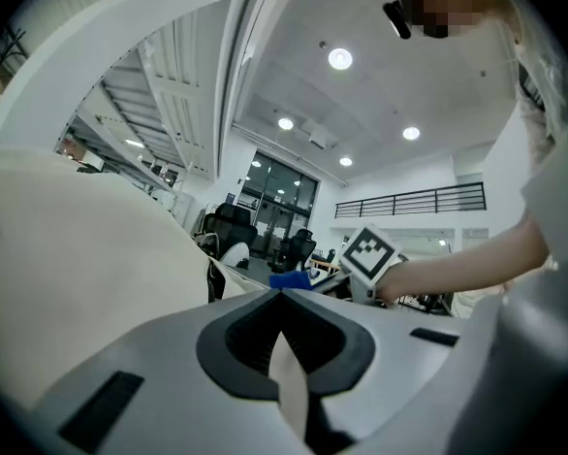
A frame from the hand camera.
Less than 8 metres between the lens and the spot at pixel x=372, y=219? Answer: yes
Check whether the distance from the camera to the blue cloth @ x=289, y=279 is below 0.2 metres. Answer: no
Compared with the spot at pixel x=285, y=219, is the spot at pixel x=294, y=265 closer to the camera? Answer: yes
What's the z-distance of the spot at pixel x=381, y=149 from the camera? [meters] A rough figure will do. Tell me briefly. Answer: Around 4.9 metres.
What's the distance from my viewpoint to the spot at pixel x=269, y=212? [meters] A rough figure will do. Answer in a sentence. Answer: I'd estimate 6.1 metres.
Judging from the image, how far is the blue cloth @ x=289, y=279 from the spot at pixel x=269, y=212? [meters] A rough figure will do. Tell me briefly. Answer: Roughly 5.9 metres in a straight line.
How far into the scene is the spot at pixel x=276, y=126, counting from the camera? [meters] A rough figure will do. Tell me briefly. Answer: Depth: 5.5 metres.
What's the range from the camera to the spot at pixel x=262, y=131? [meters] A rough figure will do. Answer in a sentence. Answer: It's about 5.4 metres away.
